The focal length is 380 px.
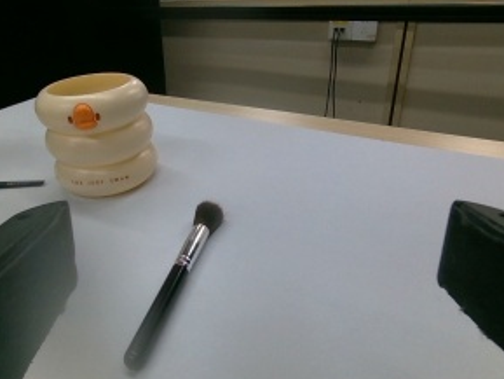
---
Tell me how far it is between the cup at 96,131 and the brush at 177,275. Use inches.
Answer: 5.9 inches.
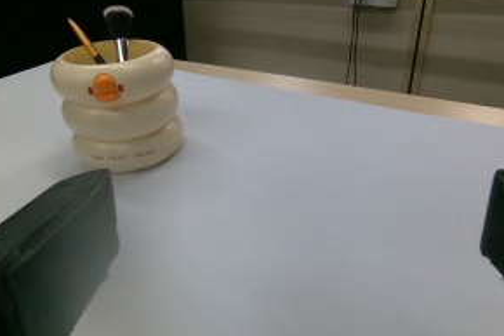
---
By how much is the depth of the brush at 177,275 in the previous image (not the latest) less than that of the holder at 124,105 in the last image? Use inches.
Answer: 2.1 inches.
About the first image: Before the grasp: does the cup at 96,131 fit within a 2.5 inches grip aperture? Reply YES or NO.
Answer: NO.
